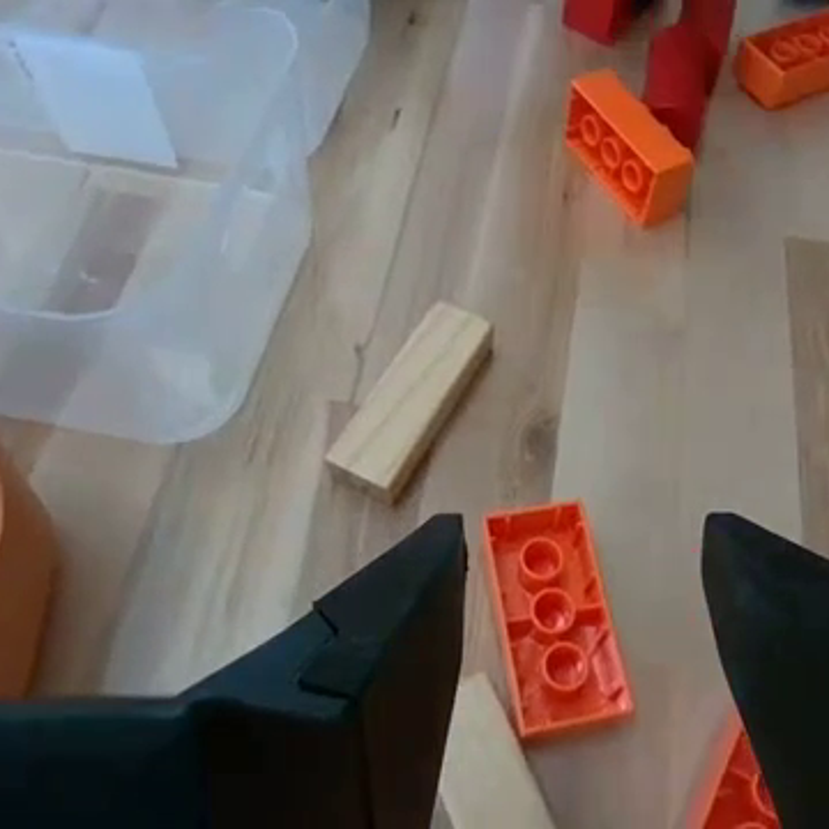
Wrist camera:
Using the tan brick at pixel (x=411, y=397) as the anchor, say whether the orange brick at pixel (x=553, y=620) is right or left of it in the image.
right
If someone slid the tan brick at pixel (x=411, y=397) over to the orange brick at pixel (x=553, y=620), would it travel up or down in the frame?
down
